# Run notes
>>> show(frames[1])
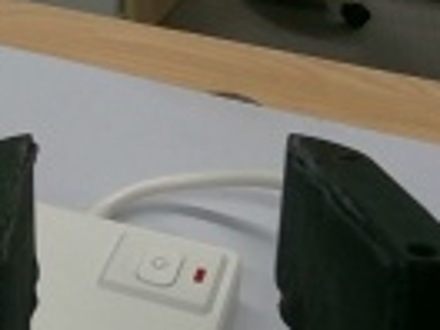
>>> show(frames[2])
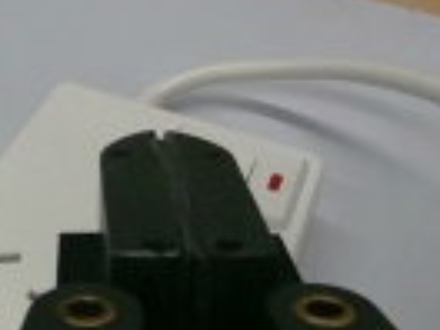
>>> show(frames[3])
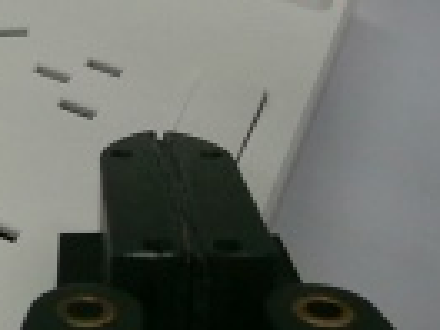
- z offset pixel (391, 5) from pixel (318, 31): 5 centimeters
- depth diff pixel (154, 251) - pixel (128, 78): -7 centimeters
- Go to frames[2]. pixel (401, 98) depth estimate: 27 centimeters
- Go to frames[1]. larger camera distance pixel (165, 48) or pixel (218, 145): pixel (165, 48)
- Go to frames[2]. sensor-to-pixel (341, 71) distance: 24 centimeters
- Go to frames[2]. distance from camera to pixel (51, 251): 18 centimeters
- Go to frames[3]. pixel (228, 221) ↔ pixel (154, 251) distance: 1 centimeter
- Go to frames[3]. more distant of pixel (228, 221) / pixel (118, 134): pixel (118, 134)
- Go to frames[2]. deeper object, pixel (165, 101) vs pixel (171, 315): pixel (165, 101)
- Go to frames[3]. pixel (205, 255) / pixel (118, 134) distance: 7 centimeters
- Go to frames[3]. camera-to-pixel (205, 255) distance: 8 centimeters
